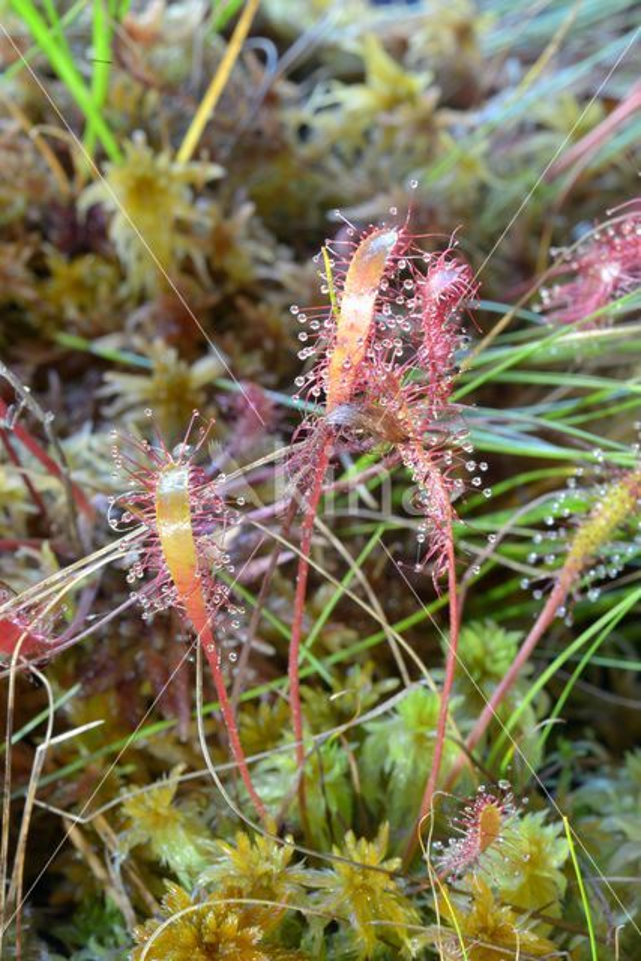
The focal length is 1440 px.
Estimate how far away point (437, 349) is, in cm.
18.1
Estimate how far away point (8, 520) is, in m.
0.247
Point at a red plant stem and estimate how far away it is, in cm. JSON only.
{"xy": [445, 698], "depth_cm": 18.9}
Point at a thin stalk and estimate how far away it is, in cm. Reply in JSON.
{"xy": [300, 611], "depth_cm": 19.1}
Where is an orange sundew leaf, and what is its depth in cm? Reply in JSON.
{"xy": [358, 313], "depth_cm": 17.2}
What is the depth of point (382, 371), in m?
0.179
